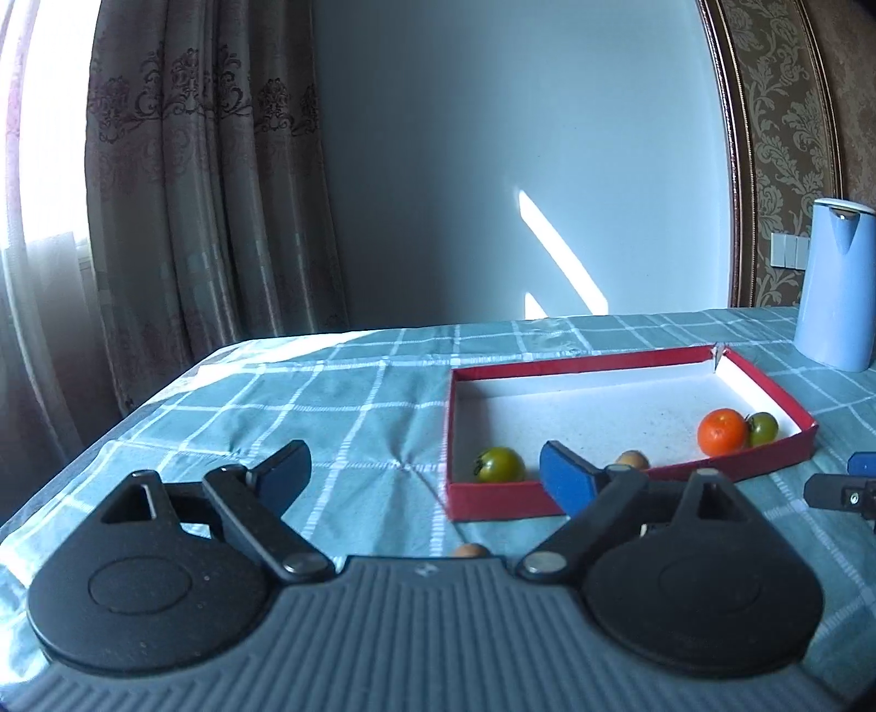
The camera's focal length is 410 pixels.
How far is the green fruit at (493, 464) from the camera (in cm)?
27.9
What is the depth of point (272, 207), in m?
1.10
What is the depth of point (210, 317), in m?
0.82
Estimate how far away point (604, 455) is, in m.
0.30
